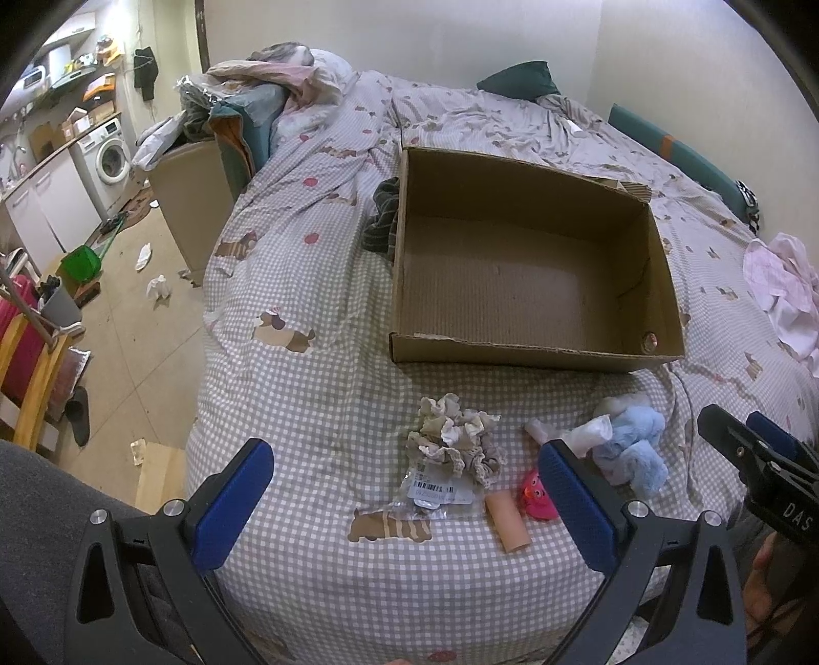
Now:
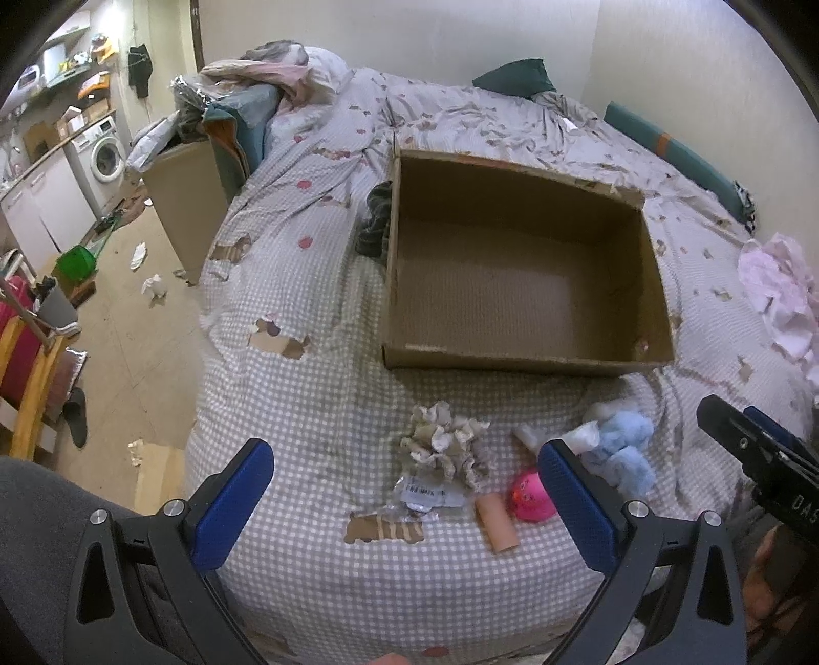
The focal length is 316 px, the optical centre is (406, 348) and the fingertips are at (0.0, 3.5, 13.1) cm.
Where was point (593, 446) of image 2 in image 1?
[606, 439]
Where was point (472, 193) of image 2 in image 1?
[479, 187]
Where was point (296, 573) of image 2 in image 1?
[297, 573]
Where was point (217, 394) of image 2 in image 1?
[219, 388]
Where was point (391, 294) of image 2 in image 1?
[398, 288]
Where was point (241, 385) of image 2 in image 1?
[245, 378]
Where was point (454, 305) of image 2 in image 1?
[462, 299]
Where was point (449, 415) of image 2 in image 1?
[458, 409]
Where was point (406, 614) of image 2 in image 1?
[412, 616]
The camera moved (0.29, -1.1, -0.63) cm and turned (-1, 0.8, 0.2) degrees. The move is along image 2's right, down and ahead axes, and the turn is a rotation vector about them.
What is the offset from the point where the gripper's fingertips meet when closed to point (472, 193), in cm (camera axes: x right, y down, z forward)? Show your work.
Match in image 1: (479, 187)
Lens distortion: too large to triangulate
Depth ≈ 29.4 cm
Right of the camera ≈ 6.9 cm
Down from the camera ≈ -16.1 cm
Offset = (right, down, depth) − fingertips = (6.9, -16.1, 29.4) − (0.0, 3.5, 13.1) = (6.9, -19.6, 16.3) cm
Between the fingers? no
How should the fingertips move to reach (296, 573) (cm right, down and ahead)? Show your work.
Match in image 1: (297, 573)
Lens distortion: too large to triangulate
Depth ≈ 17.9 cm
Right of the camera ≈ -8.1 cm
Down from the camera ≈ 16.7 cm
Offset = (right, down, depth) − fingertips = (-8.1, 16.7, 17.9) − (0.0, 3.5, 13.1) = (-8.1, 13.2, 4.8) cm
Between the fingers? no
